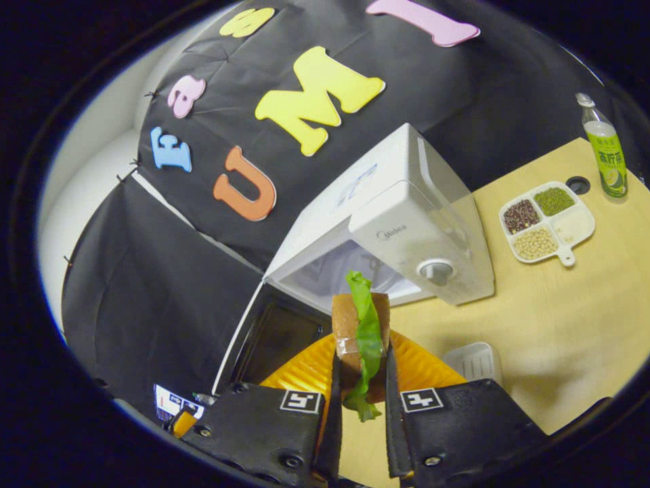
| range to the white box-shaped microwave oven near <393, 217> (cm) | 20 |
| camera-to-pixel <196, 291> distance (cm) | 102 |
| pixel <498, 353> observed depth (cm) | 20 |
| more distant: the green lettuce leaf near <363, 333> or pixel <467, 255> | pixel <467, 255> |
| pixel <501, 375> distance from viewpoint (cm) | 17 |
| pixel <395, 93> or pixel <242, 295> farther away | pixel <242, 295> |
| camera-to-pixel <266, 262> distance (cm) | 120 |
